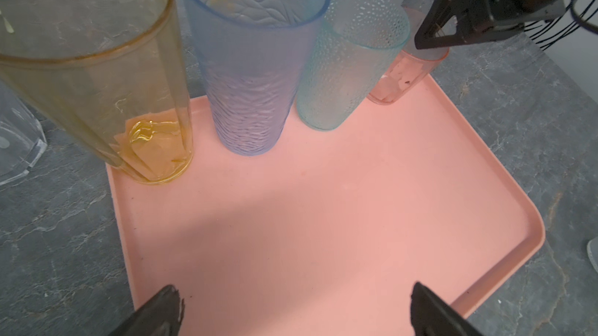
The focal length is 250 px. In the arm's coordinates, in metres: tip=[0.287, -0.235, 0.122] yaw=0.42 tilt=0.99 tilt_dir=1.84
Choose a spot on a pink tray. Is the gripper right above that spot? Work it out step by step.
Pink tray: at (294, 240)
Going straight down, the gripper lands at: (262, 300)
Gap right in the image ≈ 0.025 m
Gap up in the image ≈ 0.042 m
Image right, in the arm's axes = (cos(yaw), sin(yaw)) = (cos(0.42), sin(0.42)) = (0.913, 0.408)
Image up, in the arm's axes = (-sin(yaw), cos(yaw)) = (-0.408, 0.913)
Move = gap right · image right + gap up · image up = 0.025 · (0.913, 0.408) + 0.042 · (-0.408, 0.913) = (0.006, 0.049) m
Target = tip + move = (0.287, -0.235) + (0.006, 0.049) = (0.293, -0.186) m
Distance to move = √(0.006² + 0.049²) = 0.049 m
Lined up (within 0.02 m)? 0.049 ≥ 0.02, so no
